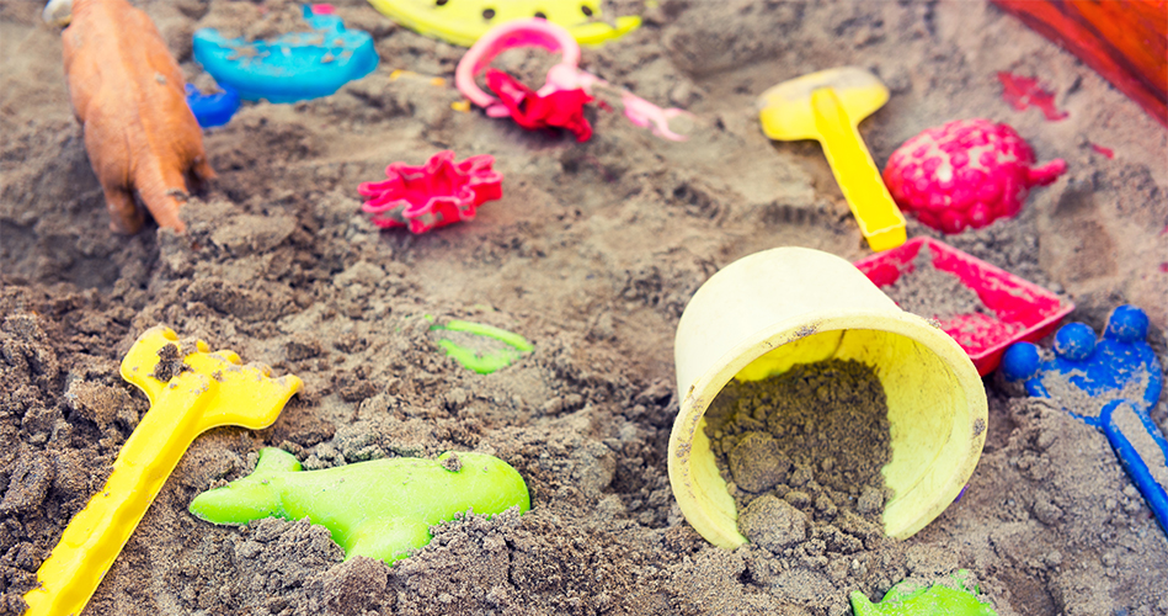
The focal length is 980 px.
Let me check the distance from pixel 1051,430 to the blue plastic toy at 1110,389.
1.7 in

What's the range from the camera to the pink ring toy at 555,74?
24.3 in

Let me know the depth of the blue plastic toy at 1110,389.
17.6 in

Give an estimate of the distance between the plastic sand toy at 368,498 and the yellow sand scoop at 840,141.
14.1 in

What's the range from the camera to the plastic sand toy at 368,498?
14.7 in

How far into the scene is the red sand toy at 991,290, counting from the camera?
19.3 in

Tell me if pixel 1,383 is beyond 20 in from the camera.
nope

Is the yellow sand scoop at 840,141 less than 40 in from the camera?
yep

